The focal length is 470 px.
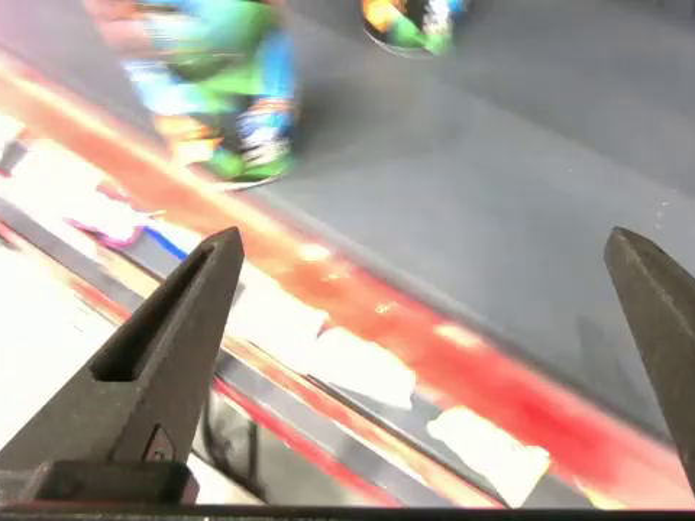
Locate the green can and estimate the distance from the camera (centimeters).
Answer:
(220, 86), 21.3 centimeters

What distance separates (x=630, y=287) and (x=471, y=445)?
13.3cm

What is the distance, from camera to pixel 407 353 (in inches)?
9.06

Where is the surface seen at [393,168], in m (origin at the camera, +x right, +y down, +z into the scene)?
(0.028, -0.054, 0.280)

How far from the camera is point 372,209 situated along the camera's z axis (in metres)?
0.264

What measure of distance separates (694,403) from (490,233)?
0.576 ft

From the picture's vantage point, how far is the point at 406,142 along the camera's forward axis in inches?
11.48

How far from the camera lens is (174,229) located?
27.9cm

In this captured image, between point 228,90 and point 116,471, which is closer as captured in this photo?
point 116,471

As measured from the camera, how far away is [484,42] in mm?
343

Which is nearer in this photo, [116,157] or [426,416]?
[426,416]

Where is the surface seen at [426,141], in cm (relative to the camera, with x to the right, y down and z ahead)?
(5.0, -7.3, 29.2)

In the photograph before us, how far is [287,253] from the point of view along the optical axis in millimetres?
257

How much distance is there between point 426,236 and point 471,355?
0.221ft

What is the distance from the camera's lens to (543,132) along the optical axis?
29.5 centimetres

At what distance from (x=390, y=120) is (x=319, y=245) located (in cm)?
10.3

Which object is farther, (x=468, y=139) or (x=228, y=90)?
(x=468, y=139)

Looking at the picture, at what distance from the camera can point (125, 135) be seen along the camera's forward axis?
30.3cm
